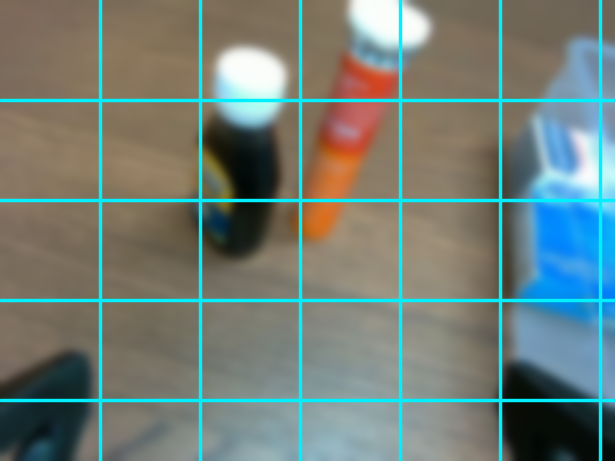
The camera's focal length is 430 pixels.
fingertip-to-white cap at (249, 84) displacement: 2 cm to the left, 5 cm up, 11 cm forward
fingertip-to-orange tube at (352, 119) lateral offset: 3 cm to the right
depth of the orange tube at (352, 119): 20 cm
